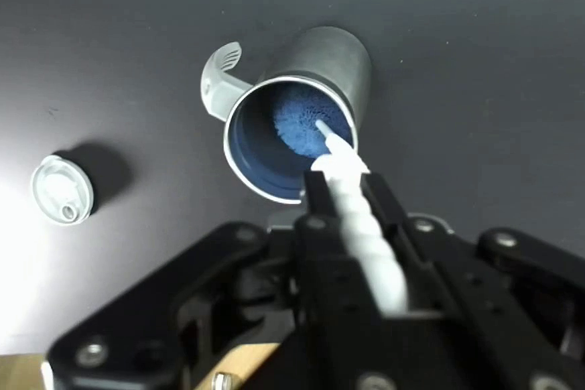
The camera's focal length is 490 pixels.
> How wide do my fingers need to spread to hold the lid at (x=60, y=186) (inches)? Tell me briefly.
The breadth of the lid at (x=60, y=186) is about 3.5 inches.
> Please report the distance between the lens and the lid at (x=60, y=186). Report lengths in inches. Tell me briefly.
Along the camera's viewing axis, the lid at (x=60, y=186) is 24.9 inches out.
